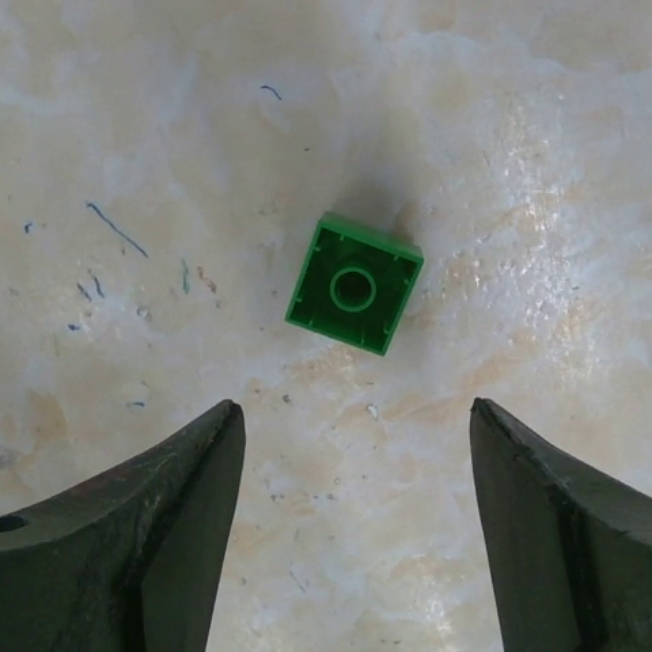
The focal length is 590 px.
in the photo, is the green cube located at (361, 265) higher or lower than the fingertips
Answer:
Higher.
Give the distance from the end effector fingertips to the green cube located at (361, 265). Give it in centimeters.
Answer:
Around 4.3 cm.
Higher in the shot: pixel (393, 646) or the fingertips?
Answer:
The fingertips.
